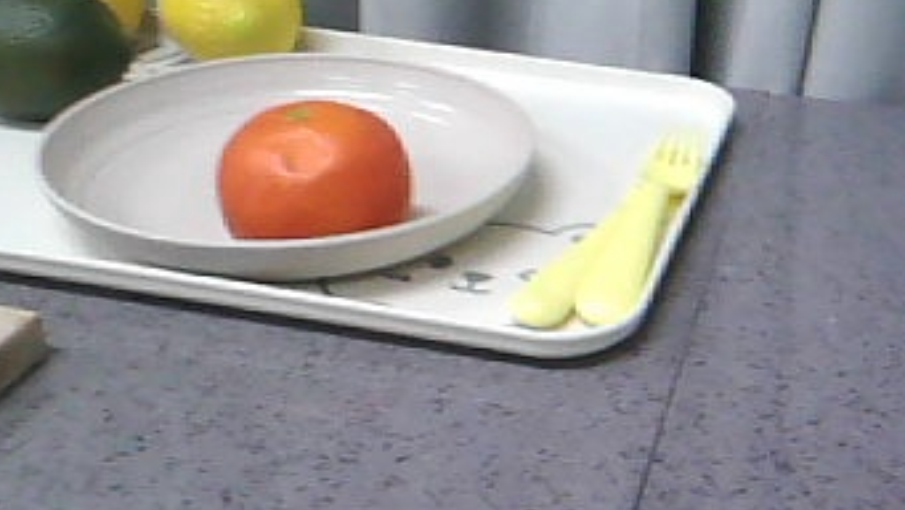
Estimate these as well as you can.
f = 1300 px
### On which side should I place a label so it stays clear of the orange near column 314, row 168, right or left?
Right

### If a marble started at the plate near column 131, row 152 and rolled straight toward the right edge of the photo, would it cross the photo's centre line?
Yes

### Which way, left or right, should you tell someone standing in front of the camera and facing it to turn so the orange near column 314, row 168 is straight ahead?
Right

